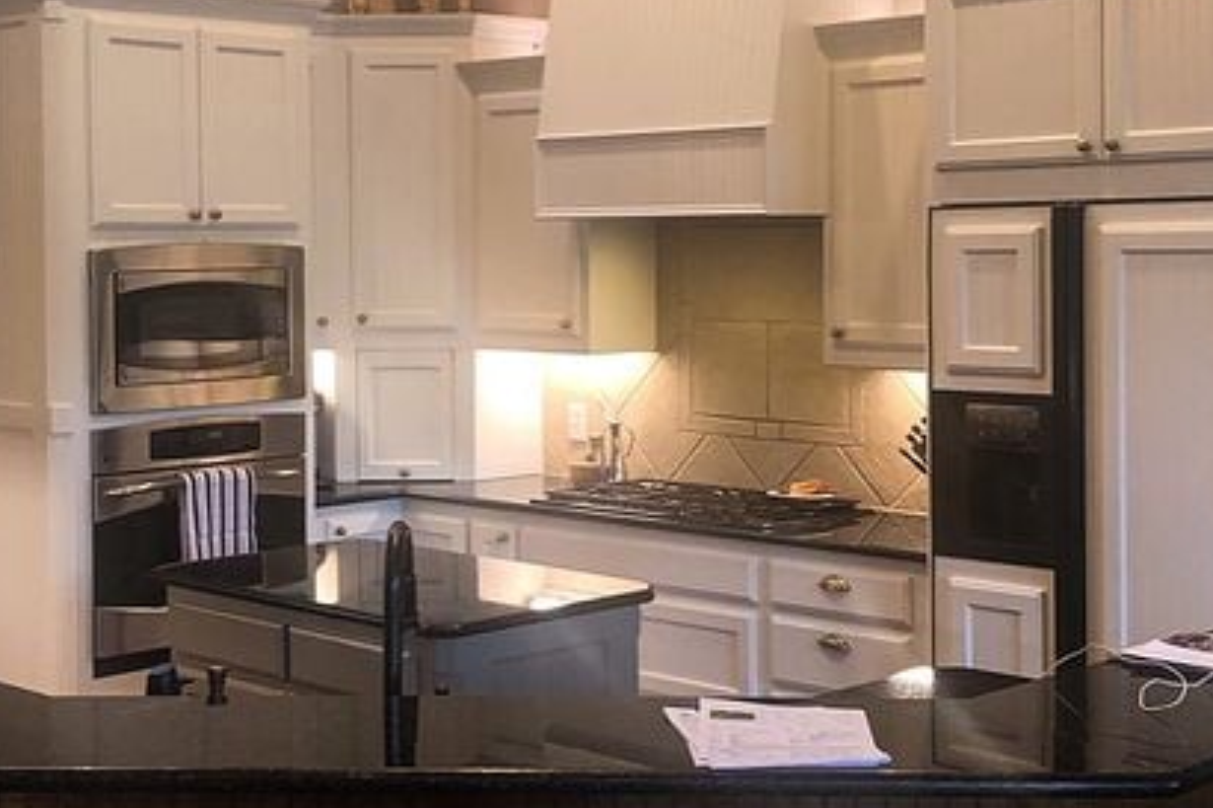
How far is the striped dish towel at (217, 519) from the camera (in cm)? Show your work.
Edges: (217, 465), (217, 560)
Physical size ≈ 25.6 cm
Size in pixels = 560 - 465 = 95 px
Focal length ≈ 2010 px
Depth = focal length · physical size / size in pixels = 2010 · 25.6 / 95 = 541.6 cm
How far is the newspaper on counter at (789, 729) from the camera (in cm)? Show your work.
Edges: (678, 734), (873, 734)
Physical size ≈ 24.2 cm
Size in pixels = 873 - 678 = 195 px
Depth = focal length · physical size / size in pixels = 2010 · 24.2 / 195 = 249.4 cm
